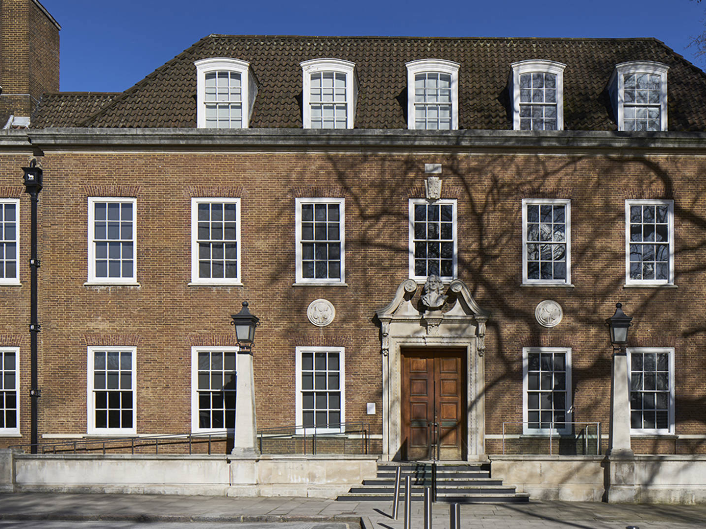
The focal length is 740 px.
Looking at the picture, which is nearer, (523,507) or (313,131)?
(523,507)

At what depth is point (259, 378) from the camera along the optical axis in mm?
18103

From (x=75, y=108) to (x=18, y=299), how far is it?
241 inches

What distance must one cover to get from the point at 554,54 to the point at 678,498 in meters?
12.4

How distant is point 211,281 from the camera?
60.2ft

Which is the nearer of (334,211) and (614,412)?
(614,412)

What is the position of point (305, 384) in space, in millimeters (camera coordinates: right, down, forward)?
(-1173, 2968, 18216)

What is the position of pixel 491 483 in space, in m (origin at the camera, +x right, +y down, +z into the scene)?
(2.99, 4.73, 15.76)

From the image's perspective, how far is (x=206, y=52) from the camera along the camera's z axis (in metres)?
20.8

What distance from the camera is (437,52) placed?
21062 mm

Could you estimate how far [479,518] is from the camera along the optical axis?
1351 centimetres

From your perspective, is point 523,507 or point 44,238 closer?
point 523,507

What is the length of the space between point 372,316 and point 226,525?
21.8 ft

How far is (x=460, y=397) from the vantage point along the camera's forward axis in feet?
59.3

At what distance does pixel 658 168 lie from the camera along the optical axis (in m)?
18.4

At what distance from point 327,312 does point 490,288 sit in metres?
4.09

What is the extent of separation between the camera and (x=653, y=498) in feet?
50.2

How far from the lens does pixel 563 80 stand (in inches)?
773

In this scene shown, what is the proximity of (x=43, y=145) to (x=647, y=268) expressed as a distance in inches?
613

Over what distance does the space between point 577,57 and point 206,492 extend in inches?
600

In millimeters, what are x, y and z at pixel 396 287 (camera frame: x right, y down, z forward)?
(1085, 567, 18300)
